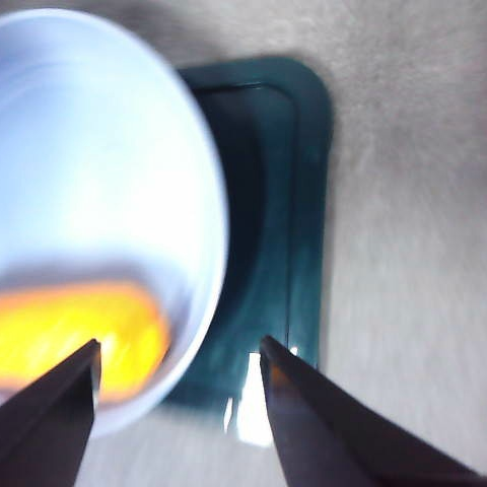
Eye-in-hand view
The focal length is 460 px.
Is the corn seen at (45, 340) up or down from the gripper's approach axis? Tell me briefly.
Go down.
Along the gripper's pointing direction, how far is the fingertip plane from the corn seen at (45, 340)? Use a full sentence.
The fingertips would draw even with the corn seen at (45, 340) after a forward move of 6.5 centimeters.
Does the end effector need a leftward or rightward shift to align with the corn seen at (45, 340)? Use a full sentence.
To grasp the corn seen at (45, 340), the jaws have to slide left.
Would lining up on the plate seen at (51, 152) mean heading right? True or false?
false
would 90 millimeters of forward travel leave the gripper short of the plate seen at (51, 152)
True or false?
true
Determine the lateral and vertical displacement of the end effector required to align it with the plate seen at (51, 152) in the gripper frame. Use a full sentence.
It's 6.9 centimeters to the left and 2.8 centimeters up in the gripper's frame.
